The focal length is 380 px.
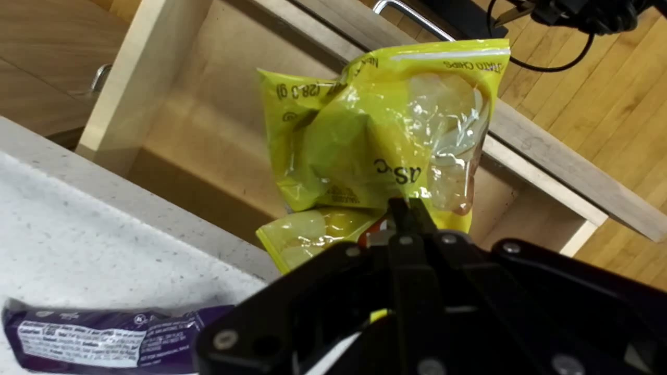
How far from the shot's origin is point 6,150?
201mm

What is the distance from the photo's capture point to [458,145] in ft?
0.545

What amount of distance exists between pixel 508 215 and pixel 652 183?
3.506 feet

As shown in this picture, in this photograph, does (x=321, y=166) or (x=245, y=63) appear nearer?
(x=321, y=166)

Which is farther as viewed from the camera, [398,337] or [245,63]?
[245,63]

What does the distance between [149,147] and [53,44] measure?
0.224 m

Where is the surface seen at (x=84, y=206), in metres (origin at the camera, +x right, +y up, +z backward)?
(-0.140, -0.011, -0.213)

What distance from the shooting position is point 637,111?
1.082m

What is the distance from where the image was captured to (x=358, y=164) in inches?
6.51

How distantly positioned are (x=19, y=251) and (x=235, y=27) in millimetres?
238

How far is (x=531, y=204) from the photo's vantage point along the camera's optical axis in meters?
0.363

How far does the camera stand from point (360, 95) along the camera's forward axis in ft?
0.516

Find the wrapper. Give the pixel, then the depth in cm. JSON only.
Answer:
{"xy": [103, 341], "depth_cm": 21.0}

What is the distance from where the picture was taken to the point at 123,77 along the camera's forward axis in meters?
0.260

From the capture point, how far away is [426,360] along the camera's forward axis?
72 millimetres

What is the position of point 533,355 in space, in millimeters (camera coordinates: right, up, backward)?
(38, -32, -73)

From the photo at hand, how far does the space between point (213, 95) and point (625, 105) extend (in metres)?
1.179

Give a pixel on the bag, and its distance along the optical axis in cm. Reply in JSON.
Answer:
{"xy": [385, 129], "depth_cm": 15.6}

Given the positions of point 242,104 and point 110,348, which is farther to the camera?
point 242,104
